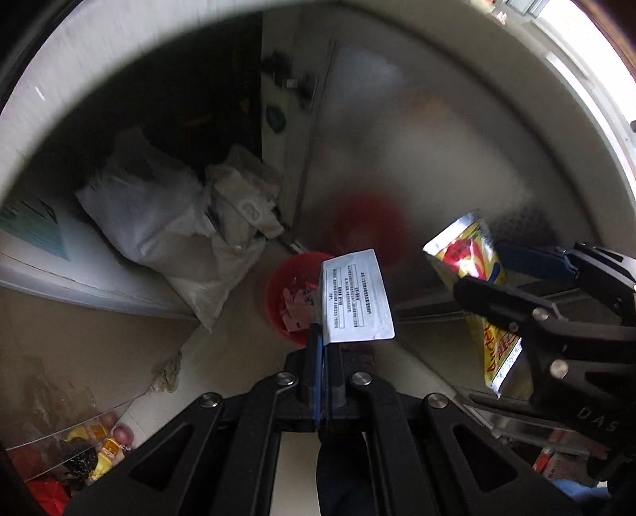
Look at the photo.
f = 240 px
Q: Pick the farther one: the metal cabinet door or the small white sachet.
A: the metal cabinet door
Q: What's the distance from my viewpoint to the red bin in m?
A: about 0.701 meters
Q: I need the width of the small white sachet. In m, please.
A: about 0.033 meters
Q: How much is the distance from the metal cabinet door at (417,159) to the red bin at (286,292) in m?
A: about 0.550 meters
